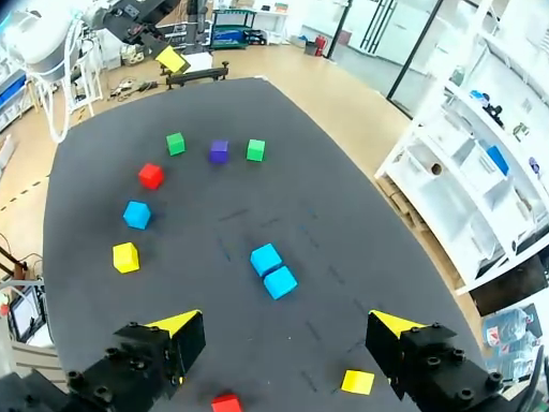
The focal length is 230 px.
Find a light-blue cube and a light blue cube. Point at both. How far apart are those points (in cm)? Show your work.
Light-blue cube: at (137, 215), depth: about 27.7 cm
Light blue cube: at (266, 259), depth: about 29.9 cm
Gap across the image: about 20.3 cm
Depth gap = 29.9 - 27.7 = 2.2 cm
Straight-line distance = sqrt(gap across the image^2 + depth gap^2) = sqrt(20.3^2 + 2.2^2) = 20.4 cm
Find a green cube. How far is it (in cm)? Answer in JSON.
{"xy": [256, 146], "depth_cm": 40.3}
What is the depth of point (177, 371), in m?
0.068
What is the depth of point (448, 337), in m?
0.062
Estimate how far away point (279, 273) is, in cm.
29.2
